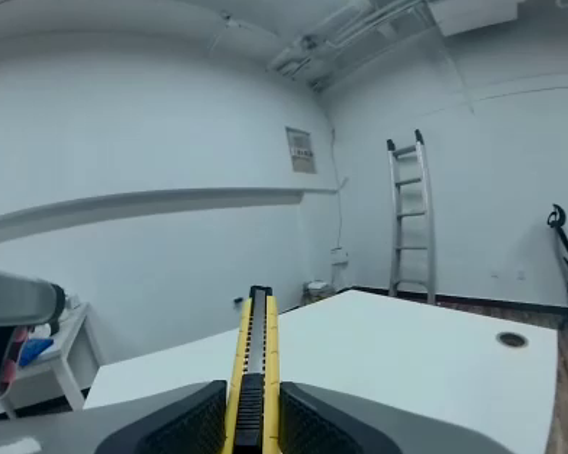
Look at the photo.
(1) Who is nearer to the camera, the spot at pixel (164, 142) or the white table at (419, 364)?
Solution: white table at (419, 364)
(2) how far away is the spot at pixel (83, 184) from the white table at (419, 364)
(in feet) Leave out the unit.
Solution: 6.7
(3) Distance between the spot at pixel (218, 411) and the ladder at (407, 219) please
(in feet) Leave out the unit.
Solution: 9.2
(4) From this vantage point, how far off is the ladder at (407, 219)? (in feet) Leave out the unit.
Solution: 8.1
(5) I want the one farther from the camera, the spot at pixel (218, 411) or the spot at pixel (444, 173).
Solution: spot at pixel (444, 173)
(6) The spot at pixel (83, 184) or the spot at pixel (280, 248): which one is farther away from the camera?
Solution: spot at pixel (280, 248)
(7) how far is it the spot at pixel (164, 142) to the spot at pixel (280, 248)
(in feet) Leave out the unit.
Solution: 5.1
